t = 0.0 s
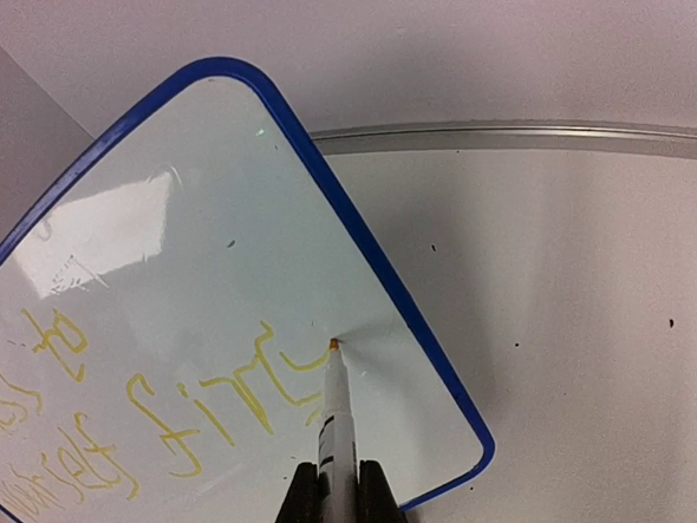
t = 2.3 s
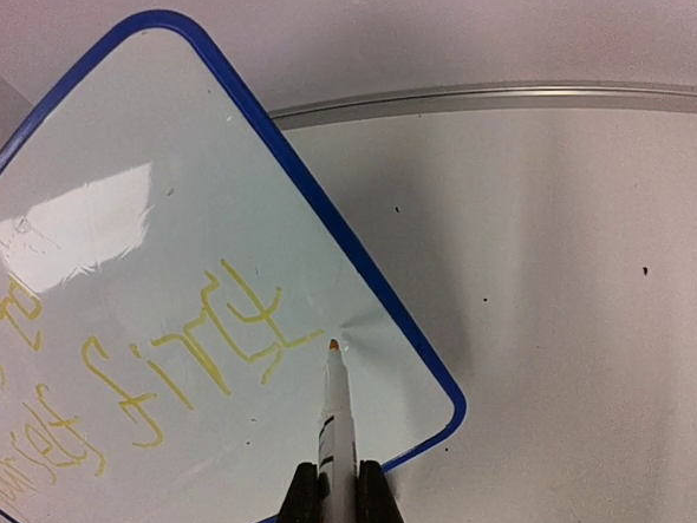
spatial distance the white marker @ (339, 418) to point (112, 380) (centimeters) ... 9.9
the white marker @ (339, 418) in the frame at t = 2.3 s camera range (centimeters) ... 10.4
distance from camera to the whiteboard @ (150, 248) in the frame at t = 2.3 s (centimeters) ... 12.3
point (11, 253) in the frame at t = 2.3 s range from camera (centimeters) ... 11.4
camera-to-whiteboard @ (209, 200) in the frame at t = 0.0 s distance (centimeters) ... 11.8
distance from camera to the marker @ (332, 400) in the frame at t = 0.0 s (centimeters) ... 11.2
